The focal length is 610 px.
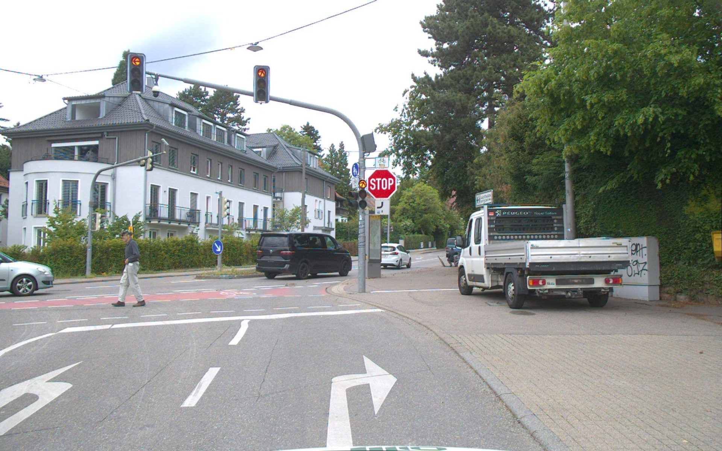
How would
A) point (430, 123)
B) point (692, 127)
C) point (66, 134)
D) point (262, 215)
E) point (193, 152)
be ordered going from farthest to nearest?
point (262, 215), point (193, 152), point (66, 134), point (430, 123), point (692, 127)

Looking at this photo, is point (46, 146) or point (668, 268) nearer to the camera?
point (668, 268)

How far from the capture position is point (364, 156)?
59.3 ft

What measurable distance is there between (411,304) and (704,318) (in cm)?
575

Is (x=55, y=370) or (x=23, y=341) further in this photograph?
(x=23, y=341)

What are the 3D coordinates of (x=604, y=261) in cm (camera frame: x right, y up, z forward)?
(459, -74, 1176)

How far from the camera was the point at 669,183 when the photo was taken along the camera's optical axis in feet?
45.3

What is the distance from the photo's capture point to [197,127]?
51180 millimetres

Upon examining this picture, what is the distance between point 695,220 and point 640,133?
7.67 feet

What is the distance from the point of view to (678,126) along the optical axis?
1187 cm

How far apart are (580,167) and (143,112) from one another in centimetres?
3606

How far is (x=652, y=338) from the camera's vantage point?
8.50 m

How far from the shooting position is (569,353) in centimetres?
731

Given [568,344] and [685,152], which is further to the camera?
[685,152]

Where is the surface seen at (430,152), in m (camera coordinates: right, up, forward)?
(3.15, 3.27, 30.19)

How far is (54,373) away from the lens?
6.74 meters

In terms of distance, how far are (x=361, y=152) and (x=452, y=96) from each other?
29.5 ft

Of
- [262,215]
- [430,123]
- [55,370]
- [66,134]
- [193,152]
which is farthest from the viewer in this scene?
[262,215]

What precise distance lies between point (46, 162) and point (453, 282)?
33345 millimetres

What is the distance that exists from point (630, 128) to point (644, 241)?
3292 mm

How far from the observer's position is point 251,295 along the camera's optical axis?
16518mm

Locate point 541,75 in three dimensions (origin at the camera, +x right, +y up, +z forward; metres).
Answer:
(3.82, 3.06, 13.31)

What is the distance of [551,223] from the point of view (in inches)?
616
